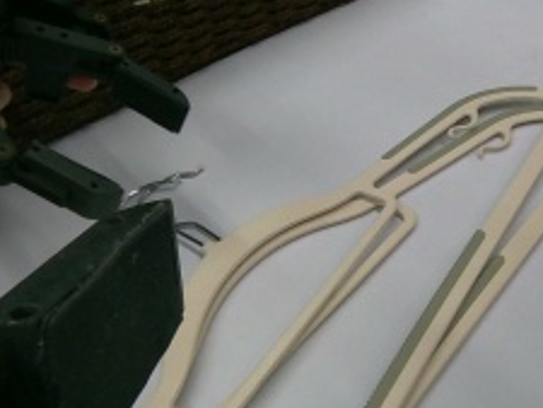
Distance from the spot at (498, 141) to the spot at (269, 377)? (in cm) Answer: 19.4 cm.
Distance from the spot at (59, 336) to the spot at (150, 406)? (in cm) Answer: 18.1 cm.
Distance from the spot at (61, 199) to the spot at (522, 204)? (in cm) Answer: 22.2 cm.
